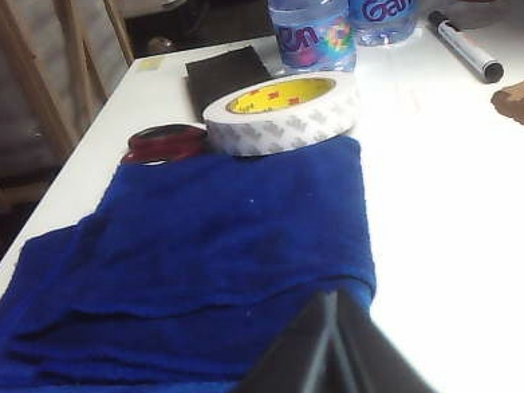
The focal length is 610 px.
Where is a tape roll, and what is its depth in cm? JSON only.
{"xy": [286, 113], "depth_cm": 41.6}
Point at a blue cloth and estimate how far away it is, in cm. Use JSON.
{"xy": [125, 325], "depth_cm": 32.9}
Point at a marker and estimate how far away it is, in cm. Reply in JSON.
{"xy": [488, 69], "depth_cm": 48.7}
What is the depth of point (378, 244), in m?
0.353
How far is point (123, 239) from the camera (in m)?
0.378
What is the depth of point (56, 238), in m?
0.418
